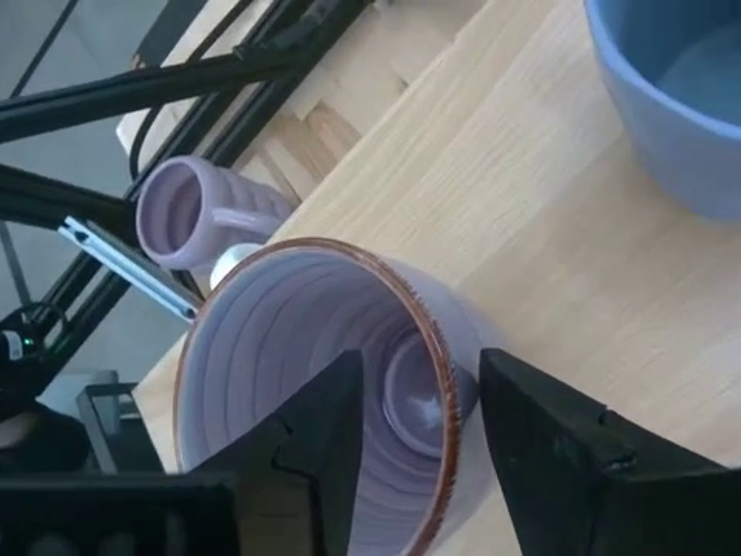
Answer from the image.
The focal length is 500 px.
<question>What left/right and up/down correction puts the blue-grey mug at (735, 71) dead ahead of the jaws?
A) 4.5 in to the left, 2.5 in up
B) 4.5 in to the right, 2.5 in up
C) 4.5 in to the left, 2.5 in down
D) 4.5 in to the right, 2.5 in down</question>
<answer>B</answer>
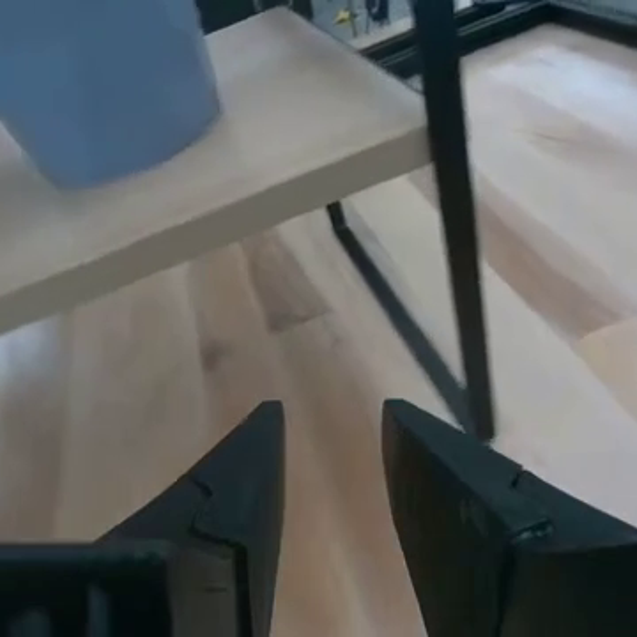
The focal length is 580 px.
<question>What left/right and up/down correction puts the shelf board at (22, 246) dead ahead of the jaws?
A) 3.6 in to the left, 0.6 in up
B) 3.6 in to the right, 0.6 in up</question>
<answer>A</answer>
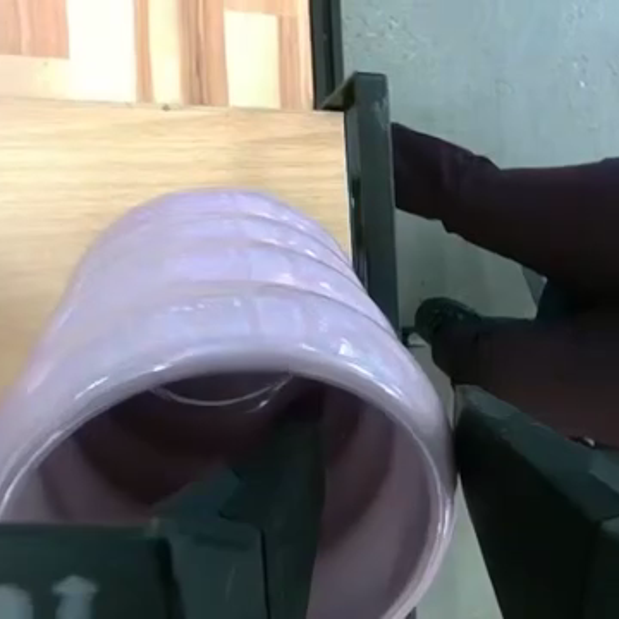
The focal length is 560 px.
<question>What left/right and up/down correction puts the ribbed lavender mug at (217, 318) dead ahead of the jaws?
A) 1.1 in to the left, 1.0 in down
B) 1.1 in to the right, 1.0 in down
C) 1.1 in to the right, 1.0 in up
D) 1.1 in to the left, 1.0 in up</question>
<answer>D</answer>
